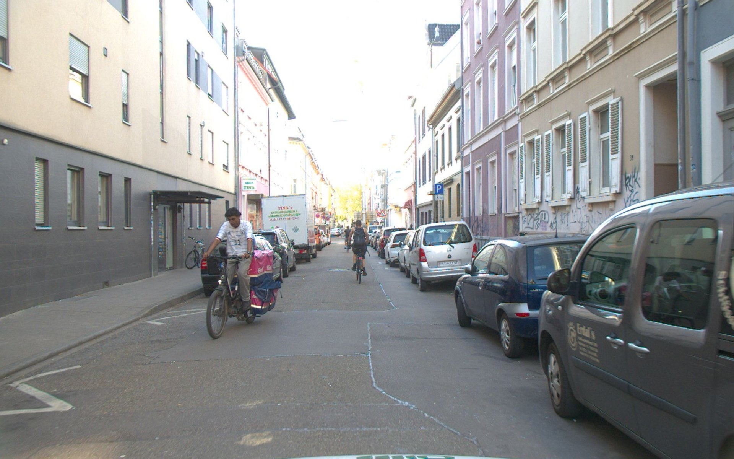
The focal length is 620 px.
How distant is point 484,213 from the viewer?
25354mm

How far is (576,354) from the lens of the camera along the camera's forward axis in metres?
4.85

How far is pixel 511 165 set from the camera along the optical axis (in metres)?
21.7

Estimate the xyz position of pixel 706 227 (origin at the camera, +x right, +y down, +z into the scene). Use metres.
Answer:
(1.70, 0.01, 3.15)

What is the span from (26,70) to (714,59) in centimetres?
1229

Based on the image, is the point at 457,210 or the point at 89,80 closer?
the point at 89,80

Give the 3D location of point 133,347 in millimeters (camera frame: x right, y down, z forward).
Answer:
(-3417, 1650, 8802)

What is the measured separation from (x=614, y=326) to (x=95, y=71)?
14891 millimetres

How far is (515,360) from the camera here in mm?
7367

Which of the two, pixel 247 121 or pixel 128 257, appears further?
pixel 247 121

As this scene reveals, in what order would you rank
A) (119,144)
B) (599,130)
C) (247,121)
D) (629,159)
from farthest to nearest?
(247,121), (119,144), (599,130), (629,159)

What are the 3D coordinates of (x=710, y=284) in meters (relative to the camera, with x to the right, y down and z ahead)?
(1.69, 0.28, 3.09)

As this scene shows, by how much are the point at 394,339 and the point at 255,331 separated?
89.2 inches

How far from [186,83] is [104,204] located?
9019 mm

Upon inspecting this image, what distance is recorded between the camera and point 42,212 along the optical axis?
12.9 m

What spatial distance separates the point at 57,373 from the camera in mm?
7232

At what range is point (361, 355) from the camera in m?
7.55

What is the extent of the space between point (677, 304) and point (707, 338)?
37 cm

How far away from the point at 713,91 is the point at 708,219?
7.26m

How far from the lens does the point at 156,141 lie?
20290 mm

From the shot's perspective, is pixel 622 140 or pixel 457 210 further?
pixel 457 210

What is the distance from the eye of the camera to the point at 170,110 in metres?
22.0

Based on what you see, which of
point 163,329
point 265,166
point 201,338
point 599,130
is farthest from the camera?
point 265,166
